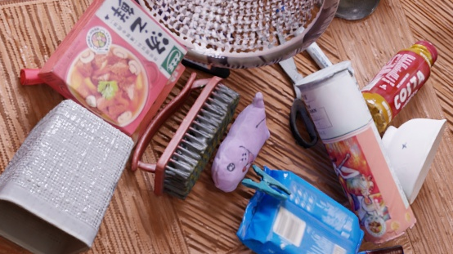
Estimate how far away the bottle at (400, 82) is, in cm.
101.1
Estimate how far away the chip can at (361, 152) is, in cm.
90.6
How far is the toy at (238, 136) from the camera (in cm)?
83.1
